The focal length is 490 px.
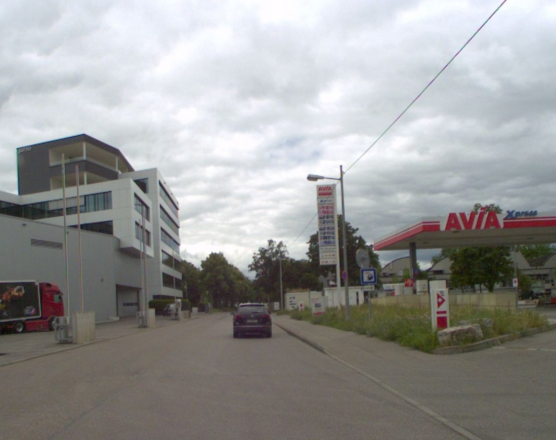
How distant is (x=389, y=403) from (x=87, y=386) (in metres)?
5.54

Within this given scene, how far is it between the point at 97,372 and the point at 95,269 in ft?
137

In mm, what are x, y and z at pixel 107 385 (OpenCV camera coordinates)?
(-3321, 3122, 8846)

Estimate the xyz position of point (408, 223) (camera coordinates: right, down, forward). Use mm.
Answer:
(7686, 349, 30833)

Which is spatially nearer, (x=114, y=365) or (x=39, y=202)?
(x=114, y=365)

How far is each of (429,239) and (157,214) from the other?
50.6 metres

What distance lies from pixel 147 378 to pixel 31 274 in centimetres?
3645

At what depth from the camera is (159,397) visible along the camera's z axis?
764 cm

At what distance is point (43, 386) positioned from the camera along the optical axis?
8765 millimetres

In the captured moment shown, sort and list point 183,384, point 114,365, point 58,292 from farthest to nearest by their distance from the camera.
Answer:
point 58,292 → point 114,365 → point 183,384

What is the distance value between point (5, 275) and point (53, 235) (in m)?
7.02

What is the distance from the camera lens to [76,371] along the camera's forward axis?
1070 cm

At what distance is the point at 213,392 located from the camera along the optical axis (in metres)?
7.95

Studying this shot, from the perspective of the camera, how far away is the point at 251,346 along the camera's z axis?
17.1 metres

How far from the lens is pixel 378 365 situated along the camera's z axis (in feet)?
35.9

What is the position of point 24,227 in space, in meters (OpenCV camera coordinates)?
(-22.08, 0.57, 41.07)

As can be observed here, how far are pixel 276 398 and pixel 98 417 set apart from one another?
2722 mm

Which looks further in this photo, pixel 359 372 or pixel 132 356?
pixel 132 356

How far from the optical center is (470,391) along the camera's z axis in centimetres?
774

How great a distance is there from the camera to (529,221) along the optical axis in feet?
95.1

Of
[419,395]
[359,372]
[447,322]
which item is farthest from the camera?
[447,322]

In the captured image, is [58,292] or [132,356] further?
[58,292]

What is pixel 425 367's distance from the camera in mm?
10215
